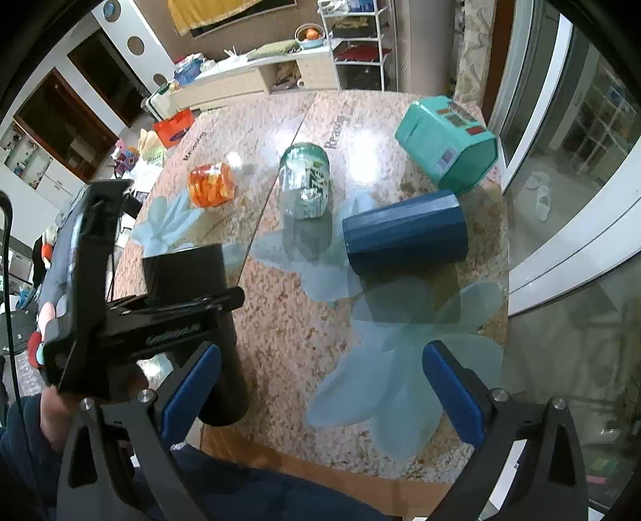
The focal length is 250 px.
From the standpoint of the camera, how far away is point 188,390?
0.242 feet

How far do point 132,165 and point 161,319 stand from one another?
143.8 cm

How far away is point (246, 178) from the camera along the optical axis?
32.1 cm

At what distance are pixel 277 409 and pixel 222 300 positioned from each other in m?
0.136

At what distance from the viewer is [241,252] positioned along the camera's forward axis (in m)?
0.281

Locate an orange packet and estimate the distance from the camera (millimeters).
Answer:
(210, 184), 276 millimeters

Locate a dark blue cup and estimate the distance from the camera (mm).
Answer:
(405, 237), 188 mm

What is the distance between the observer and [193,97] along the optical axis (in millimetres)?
1568

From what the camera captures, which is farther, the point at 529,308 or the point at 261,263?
the point at 529,308

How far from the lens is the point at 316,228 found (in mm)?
271

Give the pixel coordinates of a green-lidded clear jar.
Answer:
[306, 184]

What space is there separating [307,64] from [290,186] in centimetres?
158.4

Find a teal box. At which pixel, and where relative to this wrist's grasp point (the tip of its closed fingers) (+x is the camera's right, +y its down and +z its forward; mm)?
(448, 140), offset (119, -161, 53)

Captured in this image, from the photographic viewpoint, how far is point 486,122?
956mm

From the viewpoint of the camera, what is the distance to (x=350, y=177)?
287mm

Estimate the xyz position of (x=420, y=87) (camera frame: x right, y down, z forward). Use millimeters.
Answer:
(582, -1077, 1029)

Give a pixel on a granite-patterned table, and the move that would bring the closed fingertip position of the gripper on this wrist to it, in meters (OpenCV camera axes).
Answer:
(280, 320), offset (-0.042, 0.012, 0.119)

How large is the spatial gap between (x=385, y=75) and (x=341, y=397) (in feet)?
5.335

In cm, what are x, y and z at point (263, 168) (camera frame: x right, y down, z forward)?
(-8.0, -14.9, 32.1)

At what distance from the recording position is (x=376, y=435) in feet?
0.625

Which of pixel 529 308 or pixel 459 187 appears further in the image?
pixel 529 308

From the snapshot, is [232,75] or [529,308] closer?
[529,308]
